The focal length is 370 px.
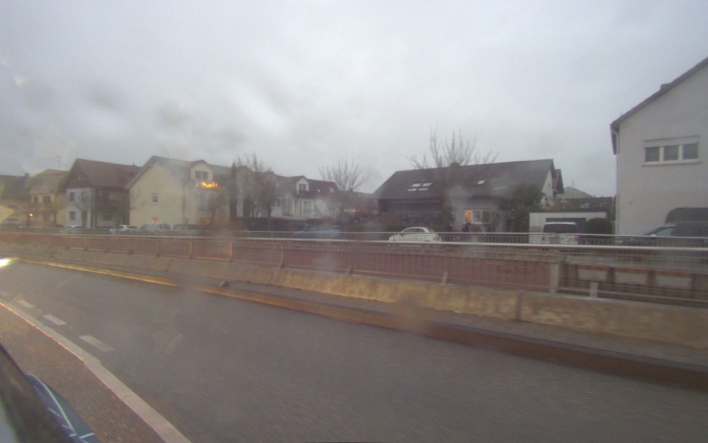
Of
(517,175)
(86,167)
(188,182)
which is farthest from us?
(86,167)

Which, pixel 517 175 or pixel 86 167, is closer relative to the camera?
pixel 517 175

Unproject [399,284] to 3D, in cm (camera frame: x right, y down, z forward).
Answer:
(222, 271, 1588)

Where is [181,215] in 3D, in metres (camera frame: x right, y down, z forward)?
(-19.11, -0.52, 42.00)

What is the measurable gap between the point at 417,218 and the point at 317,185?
38200mm

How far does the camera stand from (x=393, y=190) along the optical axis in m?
41.3

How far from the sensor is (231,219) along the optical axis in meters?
40.4

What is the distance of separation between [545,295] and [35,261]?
20685mm

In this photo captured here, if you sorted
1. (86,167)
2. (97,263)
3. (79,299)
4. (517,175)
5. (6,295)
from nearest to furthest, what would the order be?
(79,299) < (6,295) < (97,263) < (517,175) < (86,167)

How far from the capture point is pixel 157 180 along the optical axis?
44.1m

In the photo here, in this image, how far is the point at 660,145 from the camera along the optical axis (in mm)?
19046

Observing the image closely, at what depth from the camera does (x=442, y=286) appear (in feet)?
47.8

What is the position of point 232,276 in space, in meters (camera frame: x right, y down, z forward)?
(-2.90, 1.36, 9.17)

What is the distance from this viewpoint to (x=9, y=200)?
74.5 m

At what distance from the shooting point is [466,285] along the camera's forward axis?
1406 cm

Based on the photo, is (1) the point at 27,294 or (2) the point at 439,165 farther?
(2) the point at 439,165

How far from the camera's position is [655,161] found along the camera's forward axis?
752 inches

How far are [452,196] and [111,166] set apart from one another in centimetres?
5713

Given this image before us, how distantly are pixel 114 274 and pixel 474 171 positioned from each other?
1431 cm

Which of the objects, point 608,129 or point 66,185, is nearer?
point 608,129

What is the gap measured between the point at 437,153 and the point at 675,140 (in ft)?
42.9

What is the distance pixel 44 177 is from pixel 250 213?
140 feet

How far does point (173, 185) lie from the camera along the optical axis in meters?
42.6
